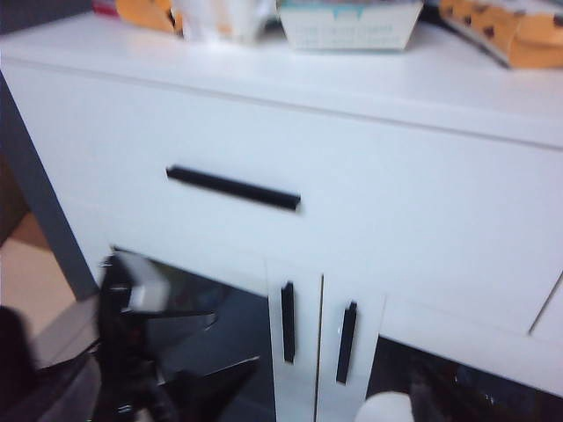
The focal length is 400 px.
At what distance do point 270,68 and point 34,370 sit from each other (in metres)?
0.292

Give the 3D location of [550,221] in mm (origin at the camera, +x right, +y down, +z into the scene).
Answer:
(194, 9, 296)

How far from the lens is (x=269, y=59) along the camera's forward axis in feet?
1.223

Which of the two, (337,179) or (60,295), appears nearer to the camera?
(337,179)

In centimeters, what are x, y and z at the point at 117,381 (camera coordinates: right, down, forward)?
(-12.3, 12.5, 29.3)

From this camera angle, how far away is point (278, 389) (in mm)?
630

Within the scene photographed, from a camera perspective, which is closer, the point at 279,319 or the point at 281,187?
the point at 281,187

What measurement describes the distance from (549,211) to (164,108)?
0.341 m

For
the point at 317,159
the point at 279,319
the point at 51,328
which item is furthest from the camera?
the point at 51,328

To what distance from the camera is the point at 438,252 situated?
1.163ft

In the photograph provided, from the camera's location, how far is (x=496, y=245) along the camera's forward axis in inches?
12.85

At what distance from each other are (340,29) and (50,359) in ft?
4.798

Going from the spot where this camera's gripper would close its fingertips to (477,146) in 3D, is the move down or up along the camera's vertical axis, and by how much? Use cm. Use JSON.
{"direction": "up", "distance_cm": 8.3}

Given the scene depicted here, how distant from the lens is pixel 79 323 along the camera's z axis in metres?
1.476

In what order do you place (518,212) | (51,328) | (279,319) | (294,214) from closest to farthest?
1. (518,212)
2. (294,214)
3. (279,319)
4. (51,328)

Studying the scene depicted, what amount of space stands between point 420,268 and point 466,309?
0.060 metres

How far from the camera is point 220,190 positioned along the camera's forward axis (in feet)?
1.330

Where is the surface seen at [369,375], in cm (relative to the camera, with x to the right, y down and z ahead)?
(10.4, 20.9, 50.4)

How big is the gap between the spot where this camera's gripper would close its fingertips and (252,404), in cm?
73.0

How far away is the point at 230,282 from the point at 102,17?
38.1 centimetres

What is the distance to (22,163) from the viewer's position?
1171mm

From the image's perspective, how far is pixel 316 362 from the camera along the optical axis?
53.8 centimetres

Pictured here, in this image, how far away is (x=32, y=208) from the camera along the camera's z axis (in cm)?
126.8

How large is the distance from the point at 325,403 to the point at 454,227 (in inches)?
15.05

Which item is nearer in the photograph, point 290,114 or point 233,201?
point 290,114

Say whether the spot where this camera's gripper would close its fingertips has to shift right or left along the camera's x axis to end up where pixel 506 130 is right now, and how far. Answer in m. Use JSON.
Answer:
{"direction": "right", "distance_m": 0.159}

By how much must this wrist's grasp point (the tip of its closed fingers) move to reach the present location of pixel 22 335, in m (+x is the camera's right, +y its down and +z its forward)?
(-0.158, 0.043, 0.158)
